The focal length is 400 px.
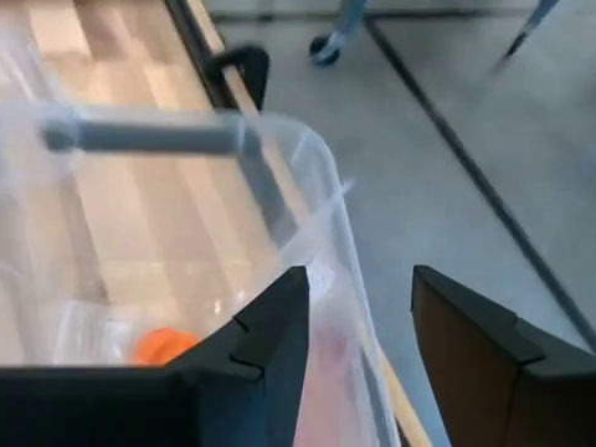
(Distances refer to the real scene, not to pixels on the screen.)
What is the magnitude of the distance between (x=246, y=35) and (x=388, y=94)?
629 mm

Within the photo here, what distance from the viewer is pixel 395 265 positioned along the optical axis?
1259 millimetres

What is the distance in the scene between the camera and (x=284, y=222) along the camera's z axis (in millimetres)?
380

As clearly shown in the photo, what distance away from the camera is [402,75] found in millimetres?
1768

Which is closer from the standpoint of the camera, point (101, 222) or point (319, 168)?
point (319, 168)

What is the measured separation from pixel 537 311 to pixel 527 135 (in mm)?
871

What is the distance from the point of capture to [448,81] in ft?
5.999

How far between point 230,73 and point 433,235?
3.549 feet

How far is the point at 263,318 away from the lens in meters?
0.075

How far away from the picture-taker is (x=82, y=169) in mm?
360

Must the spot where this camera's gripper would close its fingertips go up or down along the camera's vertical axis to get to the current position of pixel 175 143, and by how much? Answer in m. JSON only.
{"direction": "up", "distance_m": 0.061}

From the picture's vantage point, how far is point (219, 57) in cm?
43.3

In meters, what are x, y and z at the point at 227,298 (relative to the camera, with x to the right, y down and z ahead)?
(-0.056, 0.061, 0.333)

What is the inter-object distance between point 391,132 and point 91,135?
4.833 feet

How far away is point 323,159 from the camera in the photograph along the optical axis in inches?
8.98

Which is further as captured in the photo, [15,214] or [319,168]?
[15,214]

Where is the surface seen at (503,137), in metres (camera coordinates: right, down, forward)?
(0.906, -0.380, 1.721)

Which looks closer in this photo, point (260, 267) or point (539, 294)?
point (260, 267)

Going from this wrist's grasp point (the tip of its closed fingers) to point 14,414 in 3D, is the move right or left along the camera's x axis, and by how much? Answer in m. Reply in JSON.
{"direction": "left", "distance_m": 0.042}

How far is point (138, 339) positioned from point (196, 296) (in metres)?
0.053

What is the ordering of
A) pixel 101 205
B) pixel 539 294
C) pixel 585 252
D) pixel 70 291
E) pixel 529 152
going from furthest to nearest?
pixel 529 152
pixel 585 252
pixel 539 294
pixel 101 205
pixel 70 291

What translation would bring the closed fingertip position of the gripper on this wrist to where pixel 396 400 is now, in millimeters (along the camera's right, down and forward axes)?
(61, 121, 204)

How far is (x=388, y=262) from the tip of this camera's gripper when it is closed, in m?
1.184

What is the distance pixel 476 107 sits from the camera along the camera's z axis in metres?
1.782

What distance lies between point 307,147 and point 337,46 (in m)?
1.503

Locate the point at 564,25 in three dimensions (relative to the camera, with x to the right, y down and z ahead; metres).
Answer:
(1.675, -1.246, 2.417)

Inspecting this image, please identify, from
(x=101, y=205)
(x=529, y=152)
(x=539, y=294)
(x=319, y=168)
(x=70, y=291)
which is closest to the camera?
(x=319, y=168)
